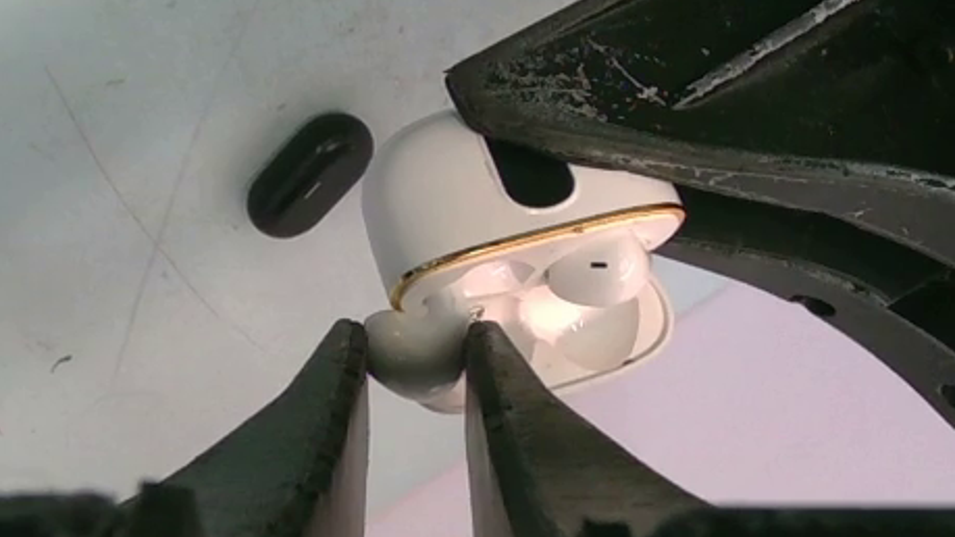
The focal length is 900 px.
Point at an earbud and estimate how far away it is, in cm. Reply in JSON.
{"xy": [598, 275], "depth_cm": 15.0}
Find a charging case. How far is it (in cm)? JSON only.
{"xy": [481, 211], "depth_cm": 14.4}
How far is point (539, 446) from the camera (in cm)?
8.9
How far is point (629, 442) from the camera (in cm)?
85.0
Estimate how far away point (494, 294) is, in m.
0.15
